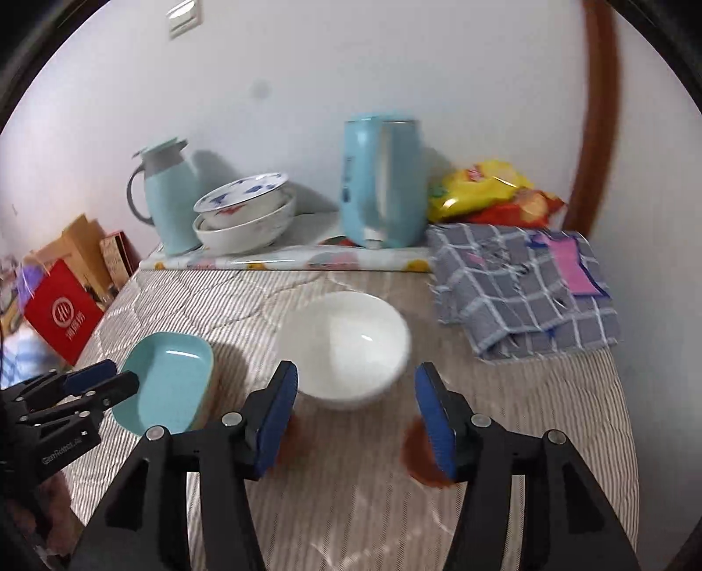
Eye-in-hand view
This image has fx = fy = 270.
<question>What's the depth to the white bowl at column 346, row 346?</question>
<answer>0.289 m.</answer>
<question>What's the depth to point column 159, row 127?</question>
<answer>0.409 m.</answer>
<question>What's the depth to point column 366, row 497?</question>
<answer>0.191 m.</answer>
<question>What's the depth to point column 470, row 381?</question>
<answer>0.263 m.</answer>
